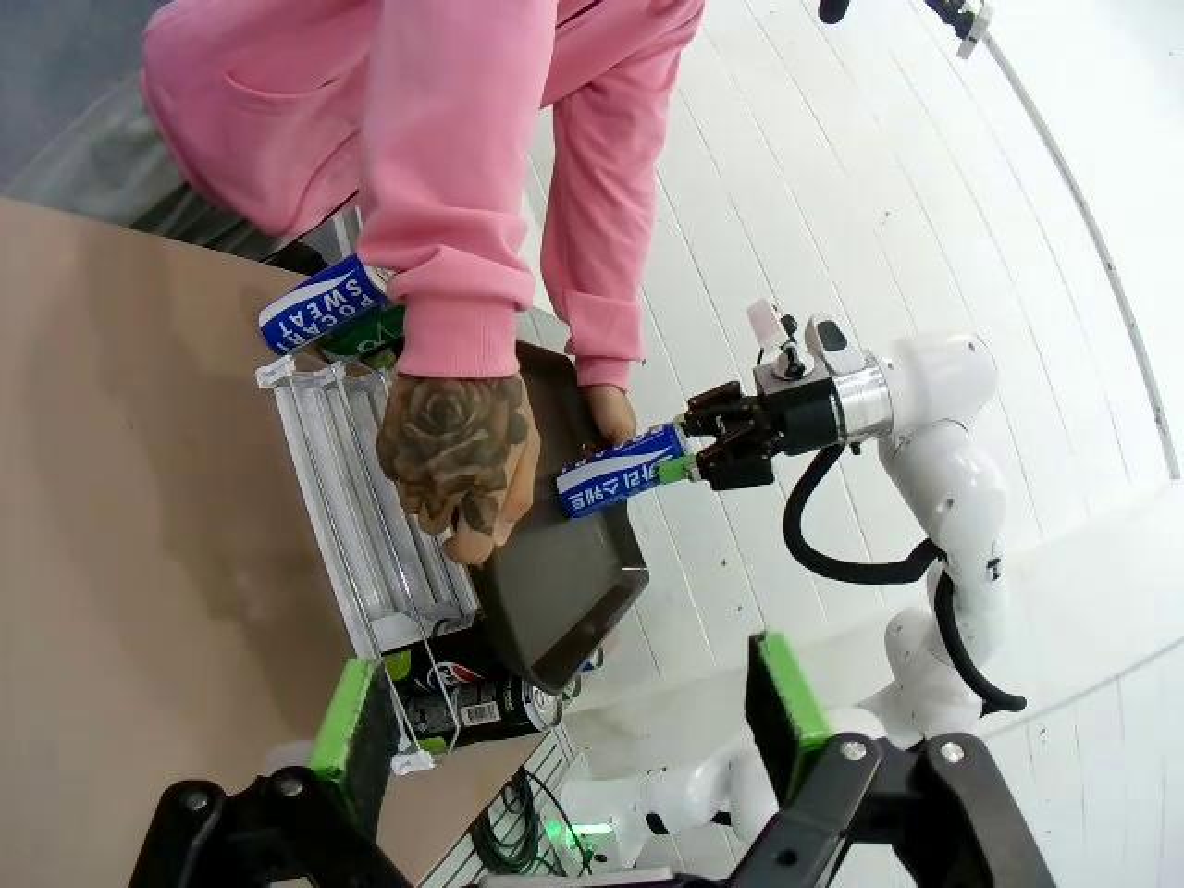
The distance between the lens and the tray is 0.633 meters.
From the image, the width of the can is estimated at 0.050 meters.
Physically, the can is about 0.132 meters in length.
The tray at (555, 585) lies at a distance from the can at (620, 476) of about 0.121 meters.
